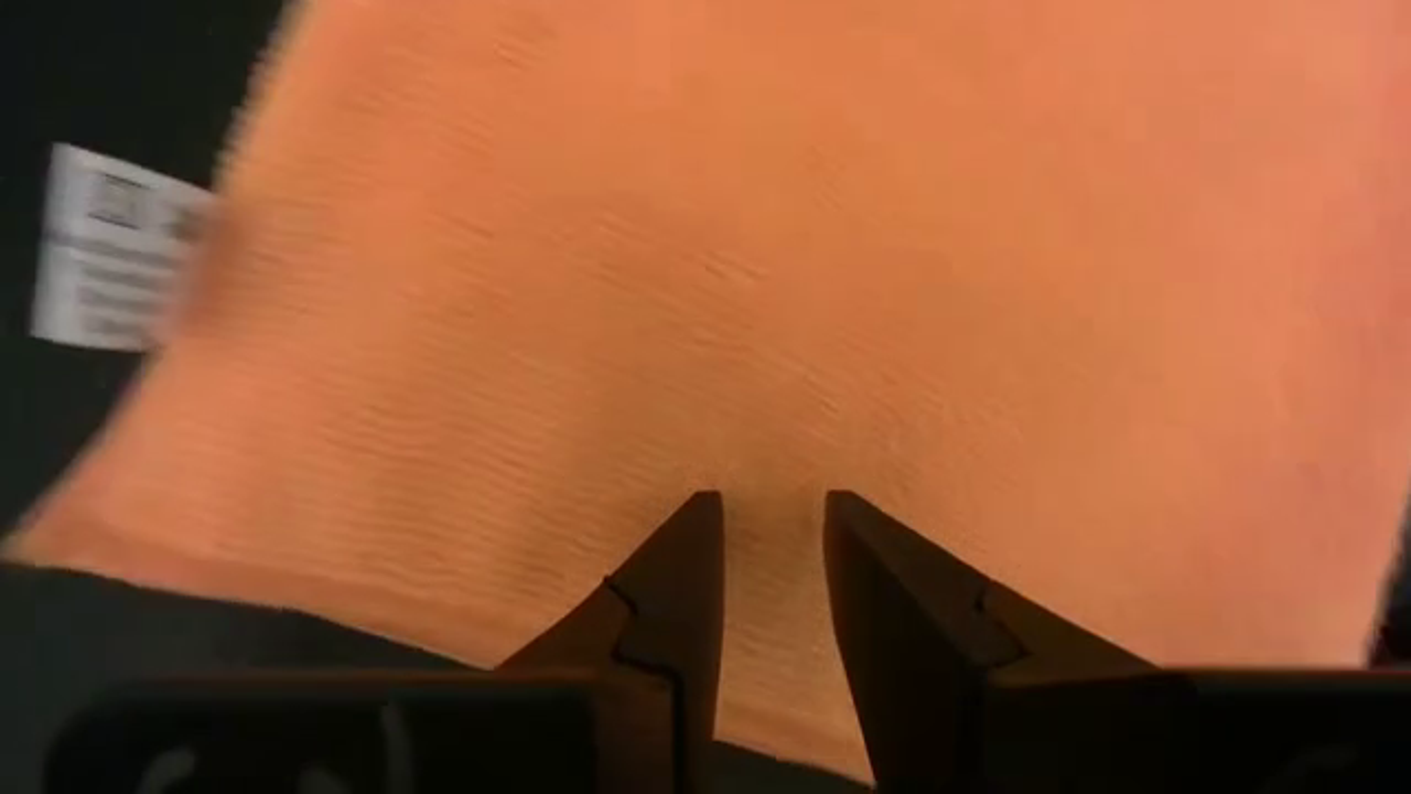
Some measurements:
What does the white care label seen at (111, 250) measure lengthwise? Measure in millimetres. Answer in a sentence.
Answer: Judging from the image, the white care label seen at (111, 250) is about 28 millimetres long.
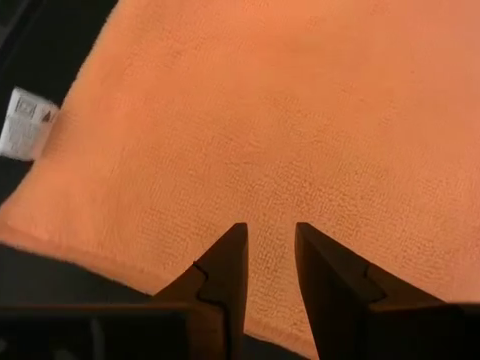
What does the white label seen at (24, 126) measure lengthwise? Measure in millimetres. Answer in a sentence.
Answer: Judging from the image, the white label seen at (24, 126) is about 27 millimetres long.
